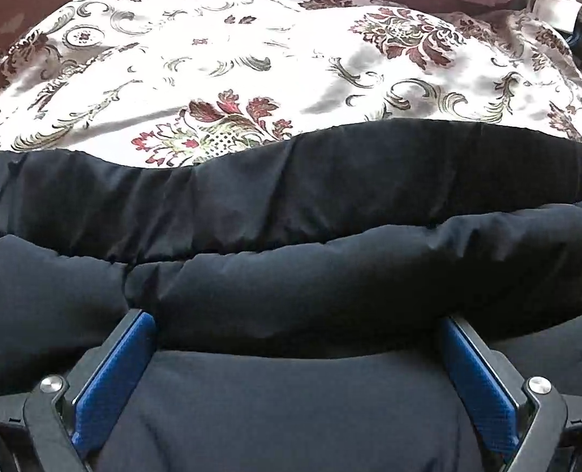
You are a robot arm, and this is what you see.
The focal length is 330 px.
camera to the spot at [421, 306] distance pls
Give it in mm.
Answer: Approximately 104mm
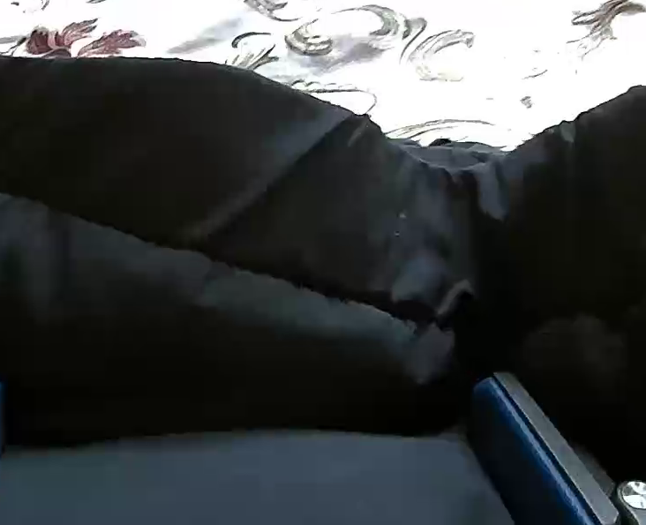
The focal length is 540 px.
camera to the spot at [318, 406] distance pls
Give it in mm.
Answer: Approximately 105mm
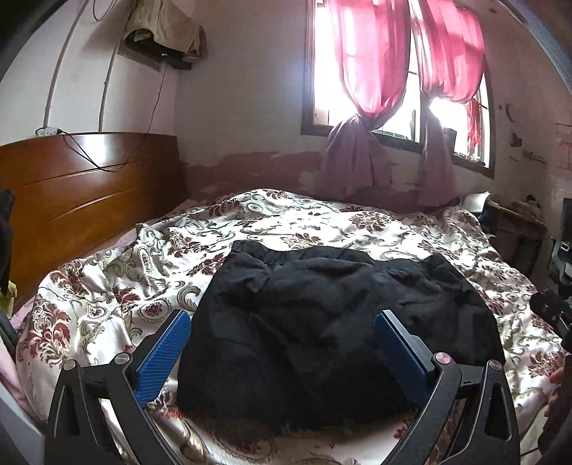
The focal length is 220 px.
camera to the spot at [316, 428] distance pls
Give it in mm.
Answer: Approximately 209mm
